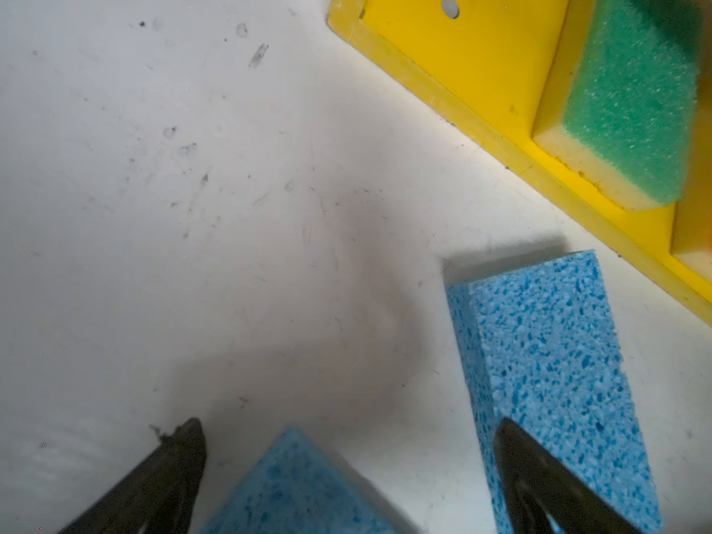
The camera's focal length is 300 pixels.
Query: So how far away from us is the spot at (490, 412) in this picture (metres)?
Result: Its depth is about 0.122 meters.
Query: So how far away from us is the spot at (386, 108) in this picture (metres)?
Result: Its depth is about 0.131 meters.
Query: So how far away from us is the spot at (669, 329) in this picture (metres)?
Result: Its depth is about 0.182 meters.
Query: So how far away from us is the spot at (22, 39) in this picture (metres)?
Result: Its depth is about 0.090 meters.
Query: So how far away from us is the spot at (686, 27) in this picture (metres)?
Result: Its depth is about 0.157 meters.
